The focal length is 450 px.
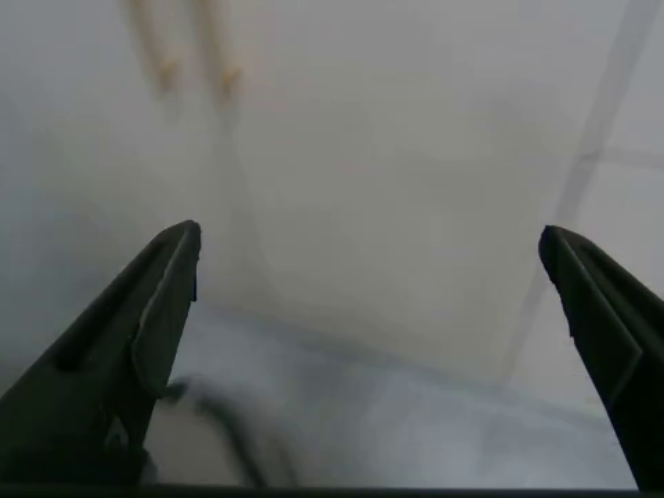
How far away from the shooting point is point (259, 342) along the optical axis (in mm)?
894

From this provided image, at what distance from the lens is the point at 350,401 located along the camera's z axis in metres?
0.801

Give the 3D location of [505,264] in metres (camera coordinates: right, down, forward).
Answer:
(0.179, 0.016, 0.466)

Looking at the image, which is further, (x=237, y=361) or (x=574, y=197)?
(x=237, y=361)

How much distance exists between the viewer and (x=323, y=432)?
2.526ft

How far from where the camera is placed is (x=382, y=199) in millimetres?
467

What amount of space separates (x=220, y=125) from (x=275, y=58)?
0.353ft

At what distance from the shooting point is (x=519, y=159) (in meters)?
0.383

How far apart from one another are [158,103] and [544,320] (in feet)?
1.577

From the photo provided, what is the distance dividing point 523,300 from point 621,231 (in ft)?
0.426

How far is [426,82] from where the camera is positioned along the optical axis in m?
0.366

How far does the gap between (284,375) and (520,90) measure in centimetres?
65.5

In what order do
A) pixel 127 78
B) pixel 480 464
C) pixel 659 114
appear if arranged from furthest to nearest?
pixel 480 464
pixel 127 78
pixel 659 114

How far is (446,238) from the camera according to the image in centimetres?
47.1

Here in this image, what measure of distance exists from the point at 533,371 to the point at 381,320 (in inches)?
7.91

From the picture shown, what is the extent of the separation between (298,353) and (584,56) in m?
0.694

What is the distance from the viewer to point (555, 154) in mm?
368

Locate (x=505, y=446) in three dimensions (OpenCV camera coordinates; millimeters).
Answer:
(269, 305, 699)

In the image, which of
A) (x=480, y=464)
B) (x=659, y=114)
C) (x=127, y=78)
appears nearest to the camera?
(x=659, y=114)

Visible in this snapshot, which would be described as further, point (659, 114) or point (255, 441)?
point (255, 441)

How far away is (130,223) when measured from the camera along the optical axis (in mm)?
665

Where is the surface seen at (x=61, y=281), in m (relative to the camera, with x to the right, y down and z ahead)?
(-0.517, 0.062, 0.877)

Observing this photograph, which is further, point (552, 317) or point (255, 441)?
point (255, 441)
